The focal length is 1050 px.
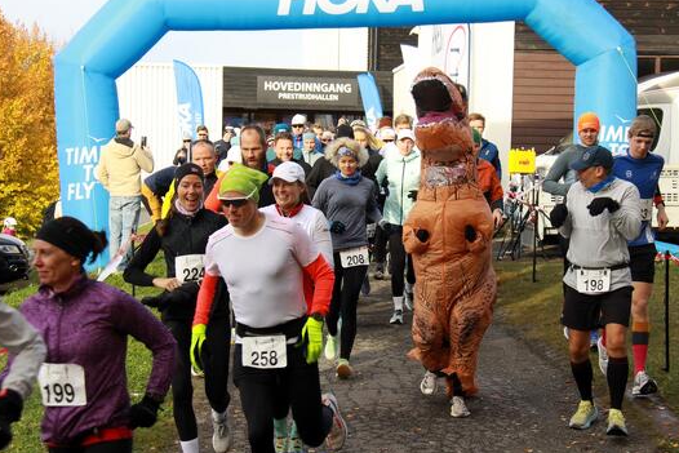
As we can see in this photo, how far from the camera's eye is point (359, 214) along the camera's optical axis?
9.34 metres

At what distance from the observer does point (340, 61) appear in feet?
148

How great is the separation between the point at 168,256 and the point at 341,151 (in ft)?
10.8

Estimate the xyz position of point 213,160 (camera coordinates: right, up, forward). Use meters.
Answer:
(-0.98, 0.51, 8.19)

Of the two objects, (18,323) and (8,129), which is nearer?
(18,323)

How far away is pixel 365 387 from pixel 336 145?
2331 mm

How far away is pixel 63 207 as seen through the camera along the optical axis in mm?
14433

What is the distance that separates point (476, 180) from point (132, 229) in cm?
787

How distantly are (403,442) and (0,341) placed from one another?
3784 mm

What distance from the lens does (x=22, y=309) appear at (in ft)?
13.8

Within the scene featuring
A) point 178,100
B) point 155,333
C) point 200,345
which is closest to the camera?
point 155,333

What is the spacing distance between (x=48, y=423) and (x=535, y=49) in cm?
2087

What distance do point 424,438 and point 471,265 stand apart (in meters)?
1.28

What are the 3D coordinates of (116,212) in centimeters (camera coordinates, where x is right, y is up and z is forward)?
(-307, 20, 1446)

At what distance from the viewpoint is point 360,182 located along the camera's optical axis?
375 inches

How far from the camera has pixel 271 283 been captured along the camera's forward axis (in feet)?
17.8

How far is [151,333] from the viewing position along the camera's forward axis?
4.37 metres

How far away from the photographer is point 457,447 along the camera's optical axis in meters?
6.77

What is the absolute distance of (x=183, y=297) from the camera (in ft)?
20.1

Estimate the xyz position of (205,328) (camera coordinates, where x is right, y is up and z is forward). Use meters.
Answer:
(-0.75, -0.57, 5.85)

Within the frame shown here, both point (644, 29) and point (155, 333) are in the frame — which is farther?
point (644, 29)

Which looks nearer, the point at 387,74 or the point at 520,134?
the point at 520,134

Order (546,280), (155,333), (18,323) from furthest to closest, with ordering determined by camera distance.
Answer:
1. (546,280)
2. (155,333)
3. (18,323)
